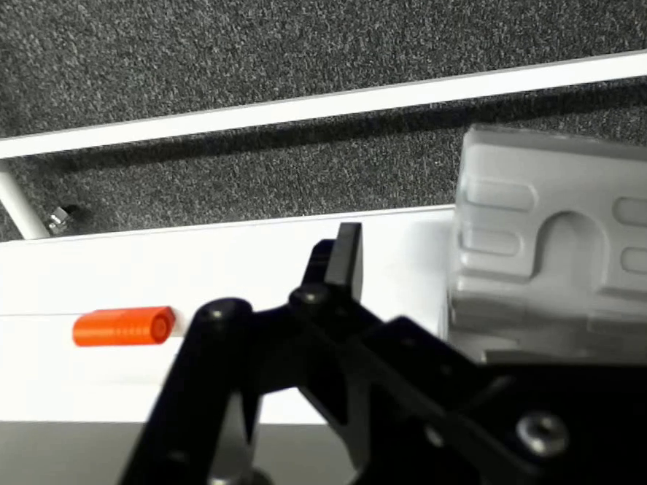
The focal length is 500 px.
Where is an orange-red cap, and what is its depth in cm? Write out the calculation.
Pixel: (125, 326)
Edges: (72, 329), (175, 325)
Size in the image = sqrt((175 - 72)^2 + (329 - 325)^2) = 103 px
True size: about 4.6 cm
Distance = focal length * true size / size in the image = 500 * 4.6 / 103 = 22.3 cm
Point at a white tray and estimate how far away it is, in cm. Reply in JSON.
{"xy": [283, 266], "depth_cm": 22.2}
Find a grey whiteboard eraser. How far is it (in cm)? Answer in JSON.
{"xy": [567, 193], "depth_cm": 13.9}
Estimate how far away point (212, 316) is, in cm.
11.5
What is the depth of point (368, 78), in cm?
83.8
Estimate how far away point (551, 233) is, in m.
0.143
